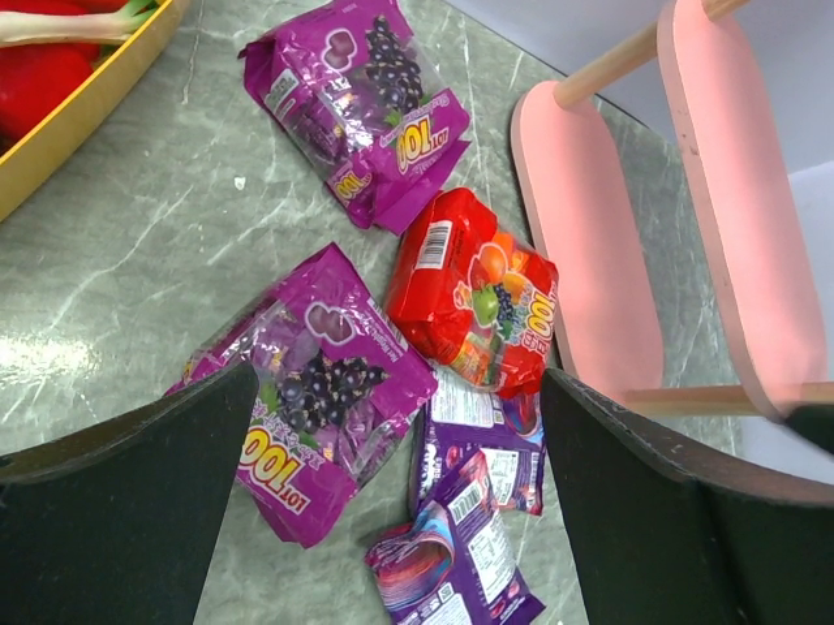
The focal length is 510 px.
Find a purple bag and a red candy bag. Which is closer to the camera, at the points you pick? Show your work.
Purple bag: pixel (343, 77), depth ≈ 36.8 cm
Red candy bag: pixel (471, 293), depth ≈ 41.7 cm
Compare the depths: 36.8 < 41.7
Closer to the camera: purple bag
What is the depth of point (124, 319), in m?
0.325
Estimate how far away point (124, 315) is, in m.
0.326
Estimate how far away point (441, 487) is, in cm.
40.6
